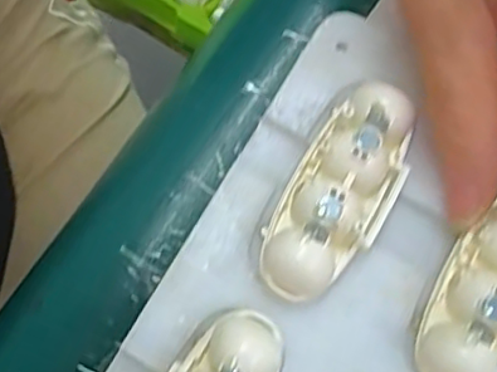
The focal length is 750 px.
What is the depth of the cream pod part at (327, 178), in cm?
19.6
